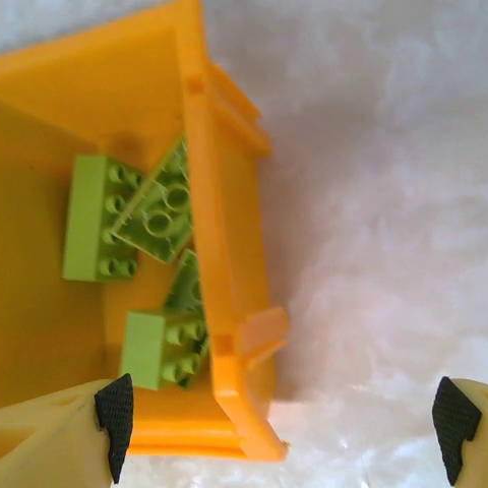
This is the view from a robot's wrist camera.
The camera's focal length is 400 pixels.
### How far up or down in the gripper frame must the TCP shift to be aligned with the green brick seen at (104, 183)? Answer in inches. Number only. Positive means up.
+0.6

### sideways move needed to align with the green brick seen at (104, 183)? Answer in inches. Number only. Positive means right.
-3.5

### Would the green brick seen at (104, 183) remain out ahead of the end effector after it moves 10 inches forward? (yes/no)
No.

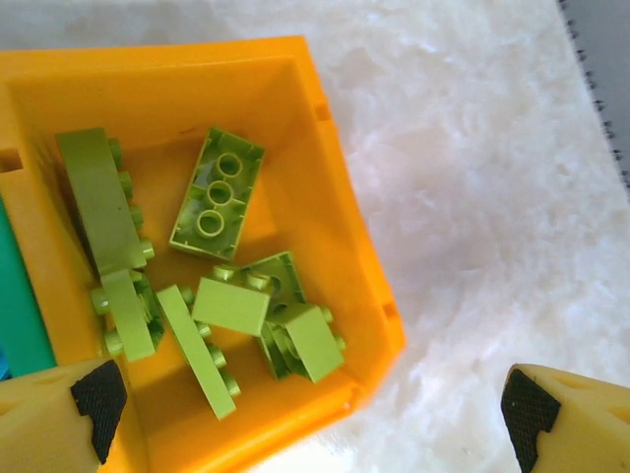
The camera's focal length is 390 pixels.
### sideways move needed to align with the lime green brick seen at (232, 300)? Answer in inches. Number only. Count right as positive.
-1.4

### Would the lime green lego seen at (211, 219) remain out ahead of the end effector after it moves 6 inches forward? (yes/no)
No.

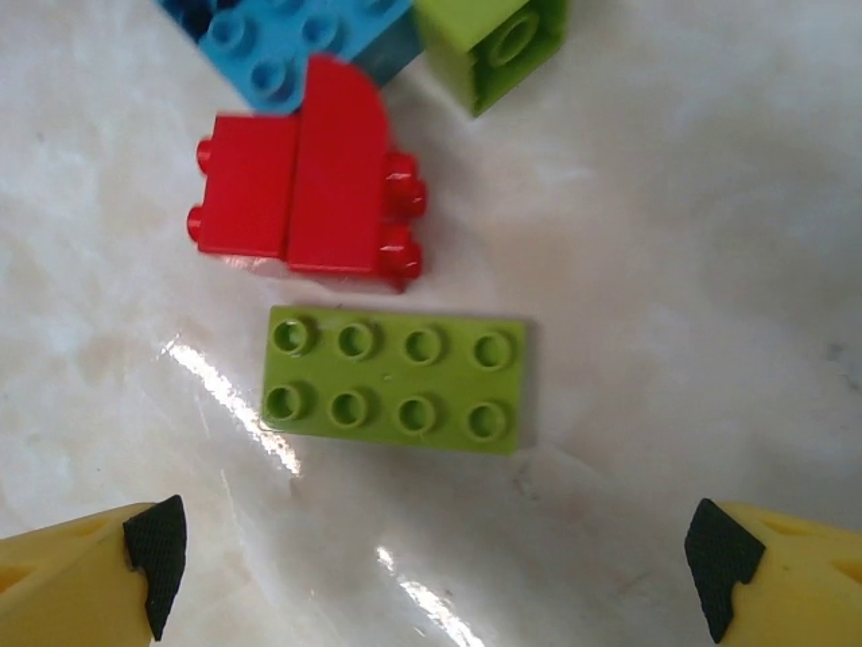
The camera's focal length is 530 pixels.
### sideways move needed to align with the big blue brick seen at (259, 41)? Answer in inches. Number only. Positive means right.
-1.7

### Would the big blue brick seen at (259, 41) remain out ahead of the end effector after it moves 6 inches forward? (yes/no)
No.

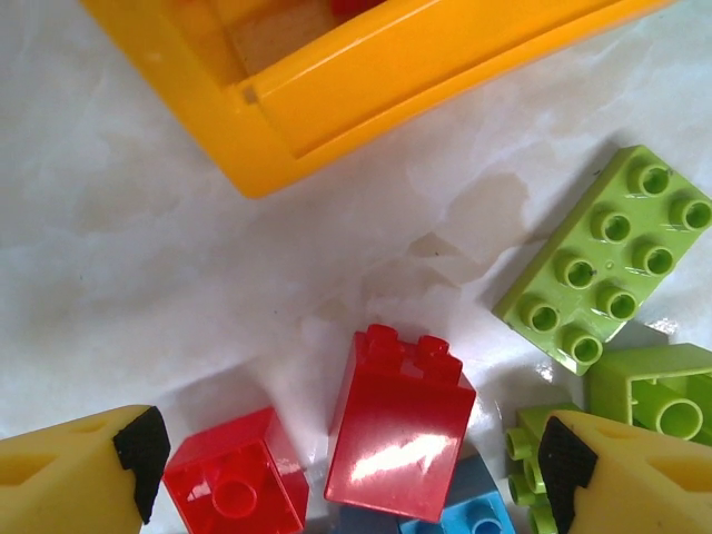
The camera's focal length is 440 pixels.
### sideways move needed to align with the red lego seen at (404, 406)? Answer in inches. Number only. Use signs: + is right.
+0.5

